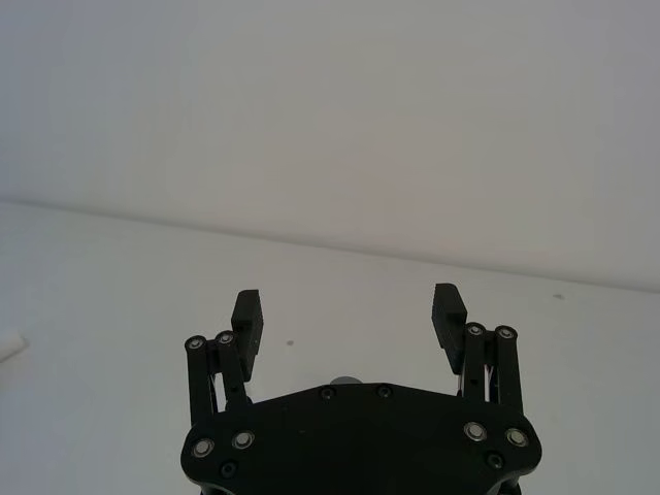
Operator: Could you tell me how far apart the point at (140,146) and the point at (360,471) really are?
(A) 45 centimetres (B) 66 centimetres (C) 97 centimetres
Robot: (B)
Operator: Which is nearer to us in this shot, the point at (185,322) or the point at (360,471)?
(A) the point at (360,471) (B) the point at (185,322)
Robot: (A)
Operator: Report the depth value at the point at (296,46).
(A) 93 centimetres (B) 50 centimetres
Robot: (B)
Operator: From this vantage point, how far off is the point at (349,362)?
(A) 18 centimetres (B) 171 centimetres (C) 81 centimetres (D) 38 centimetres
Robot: (D)
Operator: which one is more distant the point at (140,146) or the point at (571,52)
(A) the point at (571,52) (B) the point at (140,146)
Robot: (B)
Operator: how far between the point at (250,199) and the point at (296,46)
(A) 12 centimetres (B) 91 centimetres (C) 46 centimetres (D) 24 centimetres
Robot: (D)
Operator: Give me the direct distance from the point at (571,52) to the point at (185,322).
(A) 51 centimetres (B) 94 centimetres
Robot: (A)
